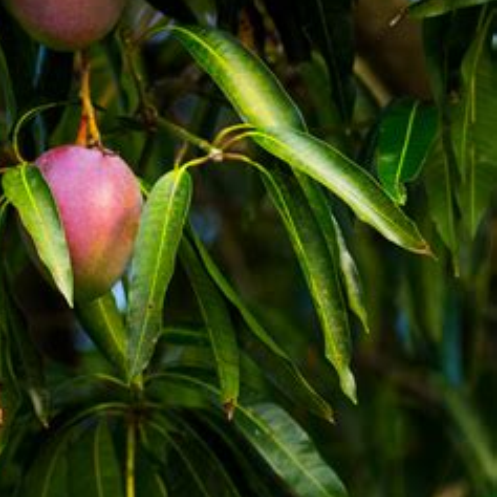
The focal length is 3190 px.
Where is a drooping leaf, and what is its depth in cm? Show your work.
Location: (156, 265)
Endpoints: (131, 378), (175, 168)
Apparent span = sqrt((175 - 131)^2 + (378 - 168)^2) = 215 px
Real span: about 12.1 cm
Distance = focal length * real span / apparent span = 3190 * 12.1 / 215 = 179.5 cm
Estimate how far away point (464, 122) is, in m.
2.08
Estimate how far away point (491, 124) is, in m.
2.09
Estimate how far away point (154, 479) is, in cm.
225.1
